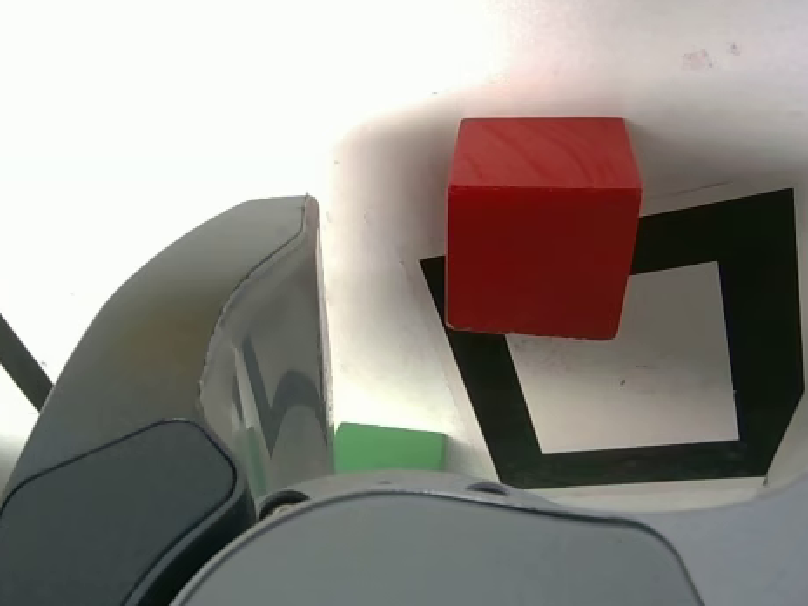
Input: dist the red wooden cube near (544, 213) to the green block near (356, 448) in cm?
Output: 13.0
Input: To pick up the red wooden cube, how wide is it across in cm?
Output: 4.0
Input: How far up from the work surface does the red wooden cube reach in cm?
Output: 3.9
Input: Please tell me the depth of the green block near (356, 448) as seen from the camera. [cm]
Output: 24.6
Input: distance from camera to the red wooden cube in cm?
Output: 14.8
